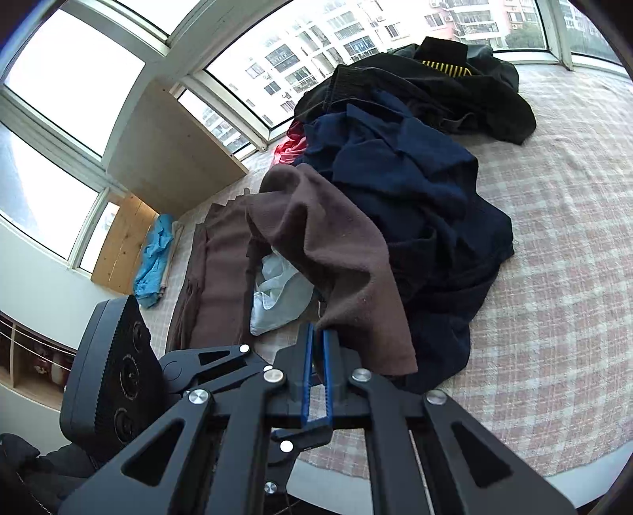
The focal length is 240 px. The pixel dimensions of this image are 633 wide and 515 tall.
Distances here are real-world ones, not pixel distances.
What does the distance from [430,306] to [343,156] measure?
0.155 meters

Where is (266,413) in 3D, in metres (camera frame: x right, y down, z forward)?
(-0.015, 0.043, 0.061)

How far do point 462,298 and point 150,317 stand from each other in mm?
962

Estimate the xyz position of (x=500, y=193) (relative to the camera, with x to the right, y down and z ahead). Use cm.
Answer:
(24.7, -9.5, 24.8)

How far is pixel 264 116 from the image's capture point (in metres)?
0.660

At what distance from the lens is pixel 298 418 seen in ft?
0.203

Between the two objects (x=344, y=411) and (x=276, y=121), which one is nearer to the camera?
(x=344, y=411)

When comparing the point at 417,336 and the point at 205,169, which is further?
the point at 205,169

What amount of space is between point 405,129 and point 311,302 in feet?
0.853

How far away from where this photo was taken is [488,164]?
271mm

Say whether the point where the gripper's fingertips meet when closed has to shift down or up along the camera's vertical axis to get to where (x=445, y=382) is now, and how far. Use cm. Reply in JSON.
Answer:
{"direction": "down", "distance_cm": 8.9}

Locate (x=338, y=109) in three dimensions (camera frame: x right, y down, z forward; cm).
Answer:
(2.5, -17.4, 23.3)

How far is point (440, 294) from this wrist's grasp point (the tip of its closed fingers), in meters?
0.133

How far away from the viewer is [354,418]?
0.206 ft

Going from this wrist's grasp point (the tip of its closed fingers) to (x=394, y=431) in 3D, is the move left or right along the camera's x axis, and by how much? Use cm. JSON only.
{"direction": "right", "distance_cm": 2.0}

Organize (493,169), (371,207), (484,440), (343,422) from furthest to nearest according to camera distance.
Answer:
(493,169) → (371,207) → (343,422) → (484,440)

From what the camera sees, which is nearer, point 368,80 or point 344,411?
point 344,411

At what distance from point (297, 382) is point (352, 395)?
0.75 inches

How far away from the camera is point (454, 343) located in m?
0.191

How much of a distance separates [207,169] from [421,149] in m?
0.676

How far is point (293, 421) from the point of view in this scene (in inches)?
2.44

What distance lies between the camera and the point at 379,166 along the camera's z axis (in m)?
0.182

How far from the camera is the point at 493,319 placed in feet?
0.682

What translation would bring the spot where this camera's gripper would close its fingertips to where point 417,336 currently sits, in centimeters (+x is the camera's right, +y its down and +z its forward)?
(9.1, 3.0, 7.4)

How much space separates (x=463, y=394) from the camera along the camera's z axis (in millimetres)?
194

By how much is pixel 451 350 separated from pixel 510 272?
0.393 ft

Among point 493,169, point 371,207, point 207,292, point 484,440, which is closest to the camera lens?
point 484,440
